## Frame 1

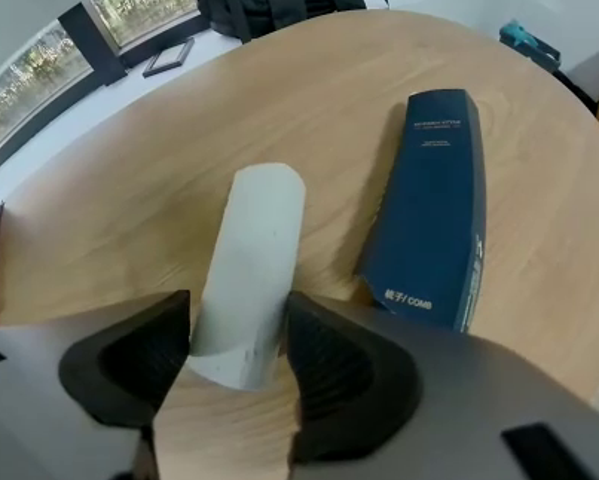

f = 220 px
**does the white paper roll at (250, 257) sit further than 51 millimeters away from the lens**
yep

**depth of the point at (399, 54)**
That's 197 millimeters.

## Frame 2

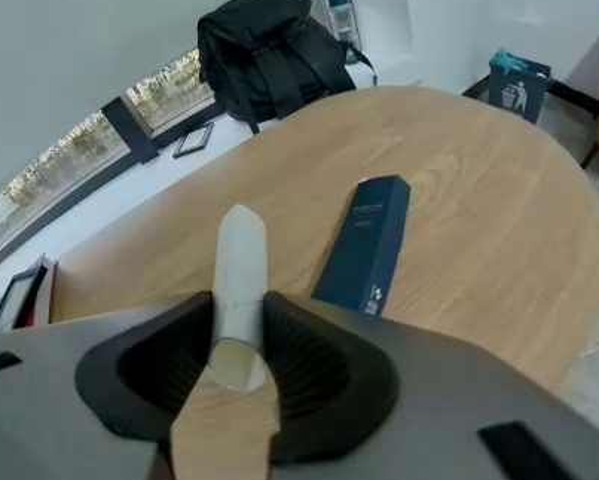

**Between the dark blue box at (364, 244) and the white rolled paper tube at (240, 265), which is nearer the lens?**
That's the white rolled paper tube.

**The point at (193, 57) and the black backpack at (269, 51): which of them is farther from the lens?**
The point at (193, 57) is the farther one.

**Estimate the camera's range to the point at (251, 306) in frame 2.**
Maybe 105 millimeters.

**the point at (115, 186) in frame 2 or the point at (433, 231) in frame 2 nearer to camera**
Going with the point at (433, 231) in frame 2.

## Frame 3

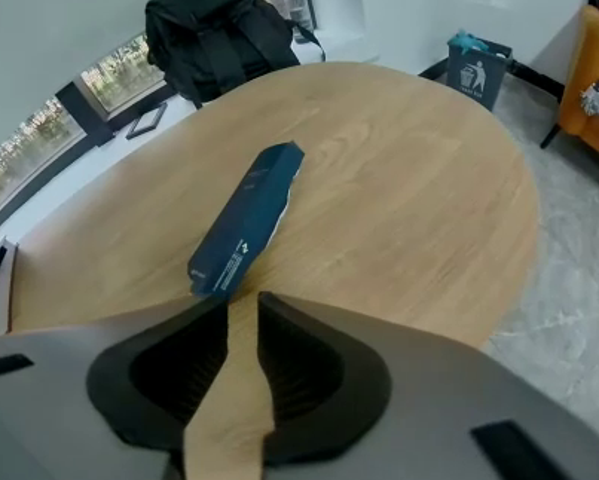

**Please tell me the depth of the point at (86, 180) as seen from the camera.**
Its depth is about 416 millimeters.

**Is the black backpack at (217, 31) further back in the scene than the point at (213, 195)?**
yep

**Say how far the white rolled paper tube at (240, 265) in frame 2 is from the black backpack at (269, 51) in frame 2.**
Straight line: 556 millimeters.

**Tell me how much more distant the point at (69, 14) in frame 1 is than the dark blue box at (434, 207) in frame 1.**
By about 55 millimeters.

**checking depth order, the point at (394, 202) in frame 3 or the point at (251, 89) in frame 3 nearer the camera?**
The point at (394, 202) in frame 3.

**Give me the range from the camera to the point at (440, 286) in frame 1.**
About 87 millimeters from the camera.

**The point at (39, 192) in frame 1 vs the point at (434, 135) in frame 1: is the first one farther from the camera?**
yep

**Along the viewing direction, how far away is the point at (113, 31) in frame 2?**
It's 277 millimeters away.

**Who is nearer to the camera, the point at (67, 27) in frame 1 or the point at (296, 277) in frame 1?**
The point at (296, 277) in frame 1, I think.

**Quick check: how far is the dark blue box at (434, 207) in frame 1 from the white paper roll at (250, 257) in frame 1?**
They're about 88 millimeters apart.

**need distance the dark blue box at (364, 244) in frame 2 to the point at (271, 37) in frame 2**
Around 538 millimeters, point to point.

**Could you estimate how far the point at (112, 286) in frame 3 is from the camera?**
Roughly 192 millimeters from the viewpoint.

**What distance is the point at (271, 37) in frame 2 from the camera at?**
It's 401 millimeters away.

